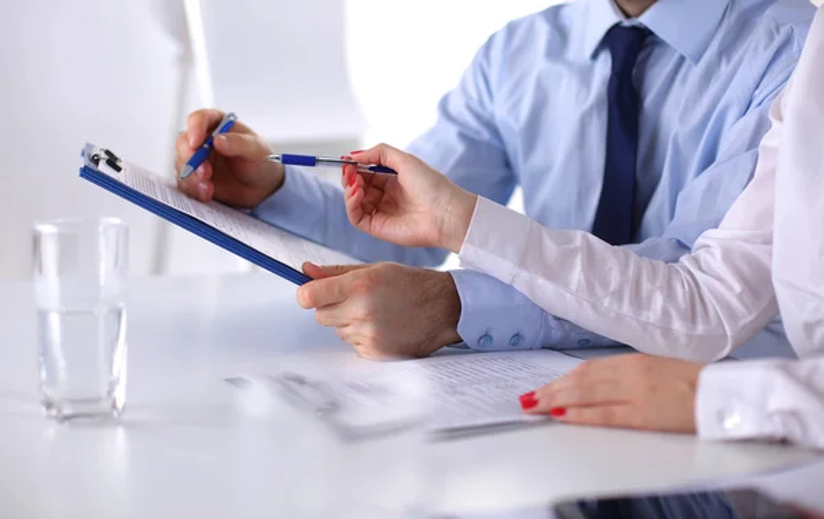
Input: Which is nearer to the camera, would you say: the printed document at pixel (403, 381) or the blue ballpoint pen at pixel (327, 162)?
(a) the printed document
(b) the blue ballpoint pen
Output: a
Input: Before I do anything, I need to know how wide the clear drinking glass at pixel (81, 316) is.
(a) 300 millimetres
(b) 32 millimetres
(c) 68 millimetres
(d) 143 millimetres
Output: c
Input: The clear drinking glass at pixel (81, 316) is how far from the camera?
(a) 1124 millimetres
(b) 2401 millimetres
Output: a
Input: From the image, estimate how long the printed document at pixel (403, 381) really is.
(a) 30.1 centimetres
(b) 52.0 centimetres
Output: a
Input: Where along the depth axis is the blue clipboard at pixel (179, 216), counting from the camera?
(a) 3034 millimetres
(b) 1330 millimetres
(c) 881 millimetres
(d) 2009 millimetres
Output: b
